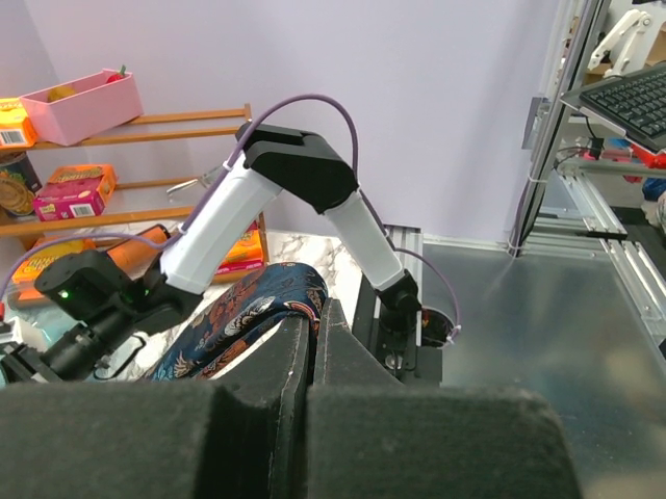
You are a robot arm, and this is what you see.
the point at column 496, row 38/the point at column 480, row 200 farther from lens:
point at column 480, row 200
the point at column 58, row 194 camera range (centimetres):
73.4
larger camera distance the point at column 360, row 57 or the point at column 441, row 218:
point at column 441, row 218
the point at column 13, row 198 distance from viewpoint (centimetres):
71.8
